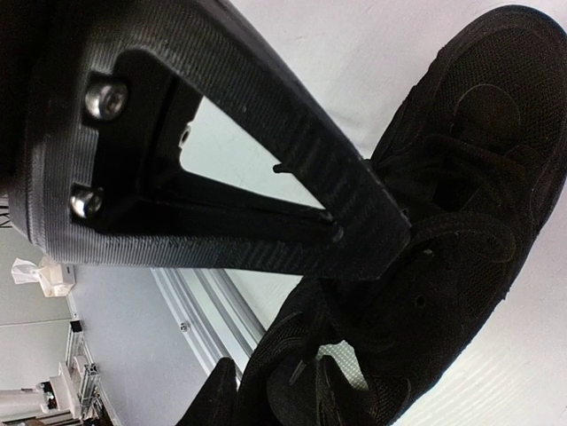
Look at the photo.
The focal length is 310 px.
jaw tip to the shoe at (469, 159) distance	99 mm
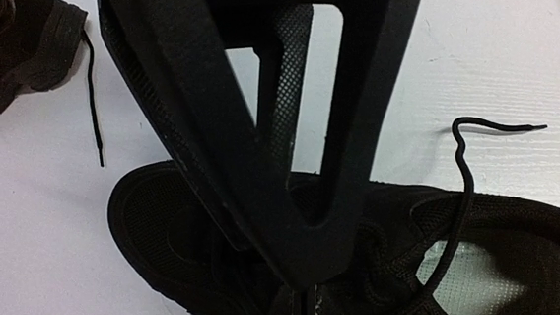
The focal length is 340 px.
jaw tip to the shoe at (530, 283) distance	116 mm
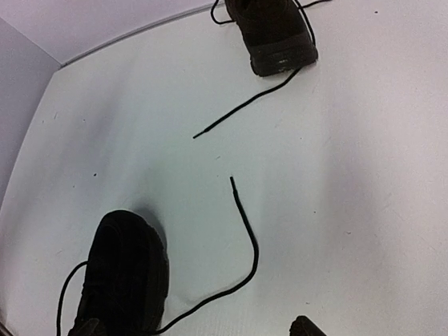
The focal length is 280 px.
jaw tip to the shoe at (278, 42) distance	304 mm
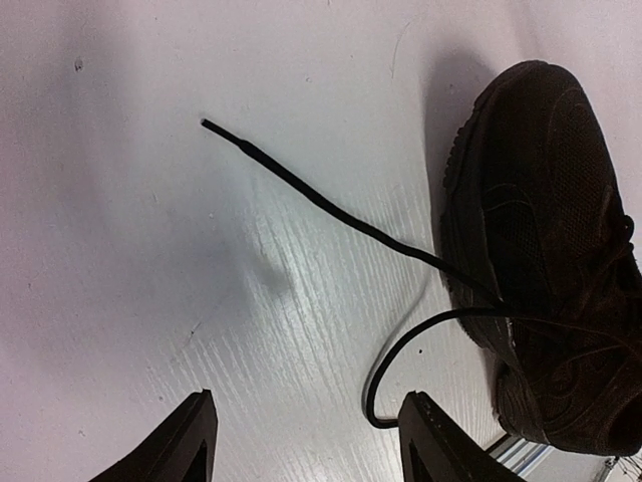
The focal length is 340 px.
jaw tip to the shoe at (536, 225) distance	114 mm
